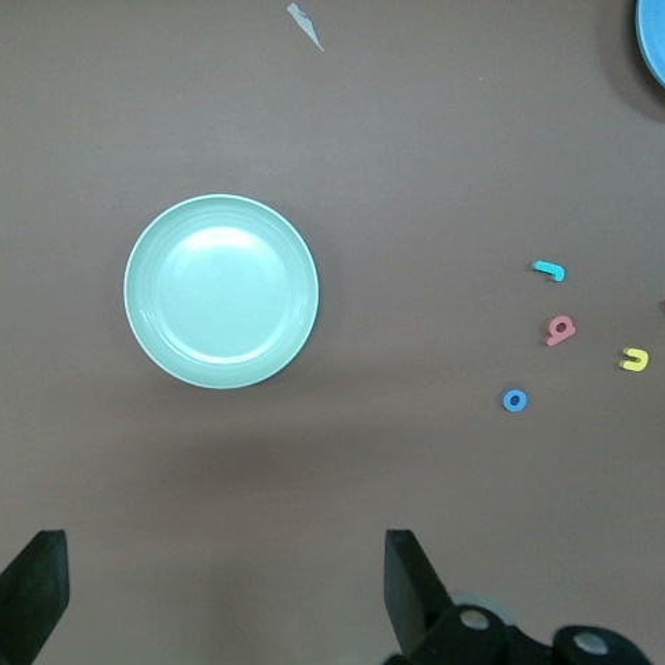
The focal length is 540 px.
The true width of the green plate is 19.8 cm.
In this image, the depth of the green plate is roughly 56.6 cm.
